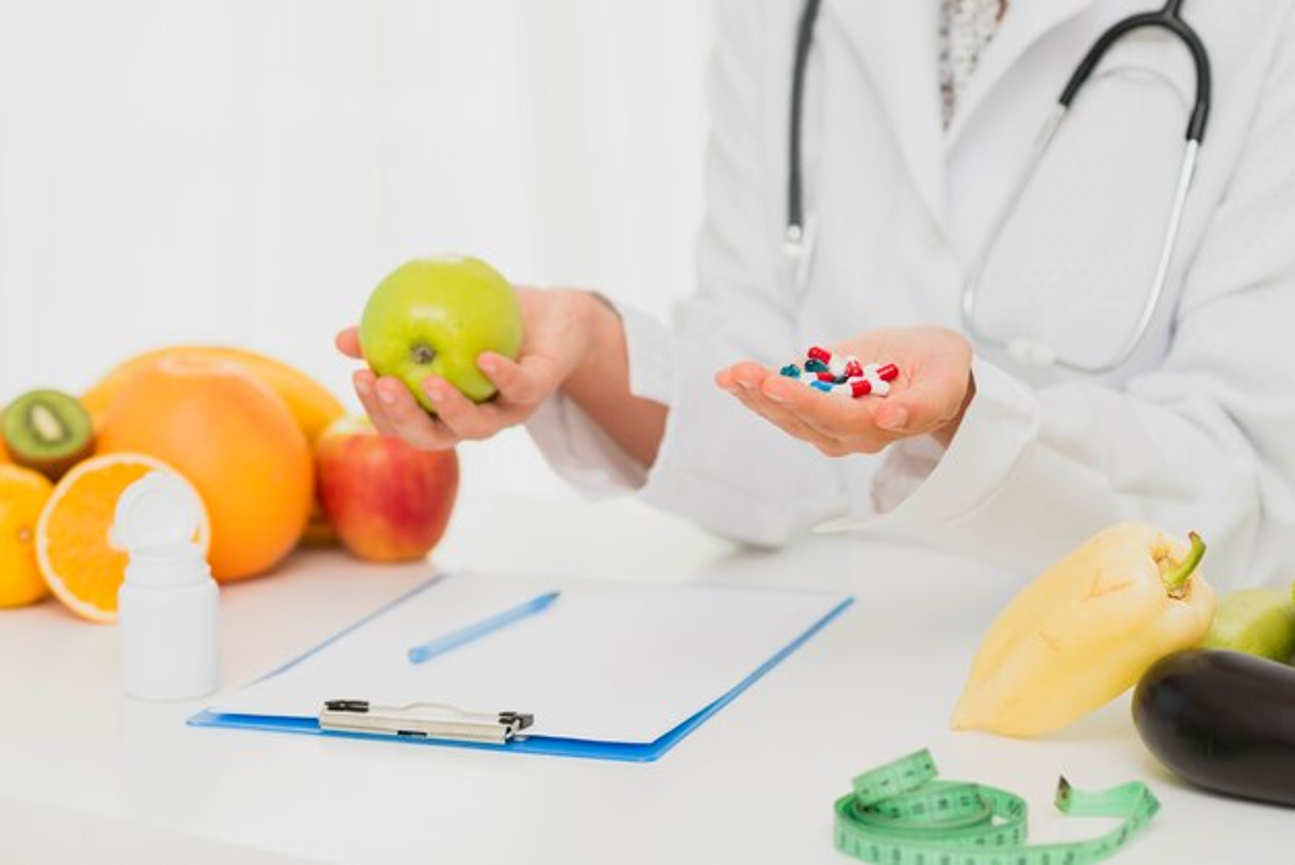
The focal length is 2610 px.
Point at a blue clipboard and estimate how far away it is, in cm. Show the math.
Position in the image: (518, 743)
Opposite edges: (189, 719), (853, 601)
Size in pixels = √((853 - 189)² + (719 - 601)²) = 674 px
Real size ≈ 33.3 cm
Depth = focal length · real size / size in pixels = 2610 · 33.3 / 674 = 129.0 cm
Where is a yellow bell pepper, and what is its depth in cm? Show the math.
Position in the image: (1087, 632)
Opposite edges: (954, 727), (1202, 545)
Size in pixels = √((1202 - 954)² + (727 - 545)²) = 308 px
Real size ≈ 15.2 cm
Depth = focal length · real size / size in pixels = 2610 · 15.2 / 308 = 128.8 cm
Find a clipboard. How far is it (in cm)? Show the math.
Position in the image: (536, 667)
Opposite edges: (189, 723), (853, 599)
Size in pixels = √((853 - 189)² + (723 - 599)²) = 675 px
Real size ≈ 36.5 cm
Depth = focal length · real size / size in pixels = 2610 · 36.5 / 675 = 141.1 cm
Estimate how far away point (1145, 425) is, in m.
1.581
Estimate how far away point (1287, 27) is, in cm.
164.6
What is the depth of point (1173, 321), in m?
1.723
